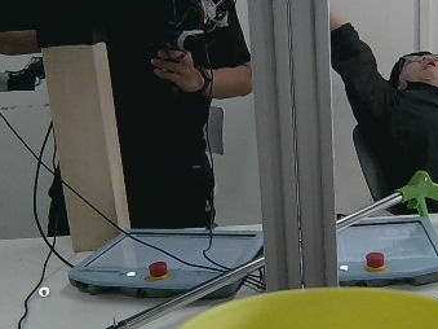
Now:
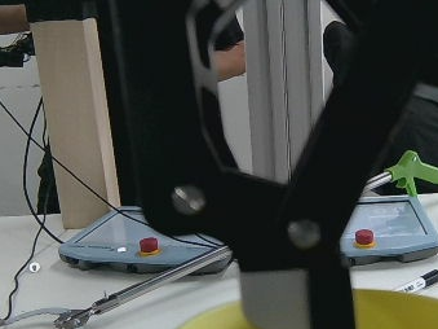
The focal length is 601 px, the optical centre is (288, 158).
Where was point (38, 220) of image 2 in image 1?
[47, 243]
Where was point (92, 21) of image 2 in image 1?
[102, 45]
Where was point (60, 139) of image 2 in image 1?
[69, 162]
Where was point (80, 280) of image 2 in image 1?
[90, 304]
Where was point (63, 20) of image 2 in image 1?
[74, 45]
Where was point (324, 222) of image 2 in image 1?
moved
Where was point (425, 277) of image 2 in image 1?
hidden
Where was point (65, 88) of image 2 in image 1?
[75, 112]
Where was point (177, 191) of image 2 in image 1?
moved
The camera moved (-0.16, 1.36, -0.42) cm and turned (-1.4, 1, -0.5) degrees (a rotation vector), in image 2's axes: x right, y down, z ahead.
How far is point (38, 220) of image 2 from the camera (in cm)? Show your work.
Same point in image 1: (47, 243)
Lens distortion: small
With the camera's turn undone = (47, 243) rotated by (1.4, -1, 0.5) degrees = (35, 226)
Disparity in y = 226 − 220 = 6 px, too small to triangulate
Estimated depth ≈ 118.7 cm
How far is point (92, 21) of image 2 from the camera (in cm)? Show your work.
Same point in image 1: (102, 45)
Lens distortion: small
With the camera's turn undone = (102, 45) rotated by (1.4, -1, 0.5) degrees = (91, 27)
Disparity in y = 27 − 21 = 6 px, too small to triangulate
Estimated depth ≈ 112.3 cm
